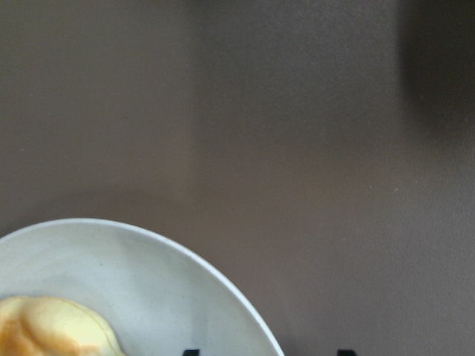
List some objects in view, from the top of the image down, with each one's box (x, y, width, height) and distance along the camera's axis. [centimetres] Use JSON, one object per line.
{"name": "white plate", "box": [0, 219, 284, 137], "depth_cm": 17.3}
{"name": "yellow brown bread bun", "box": [0, 297, 125, 59], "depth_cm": 16.5}

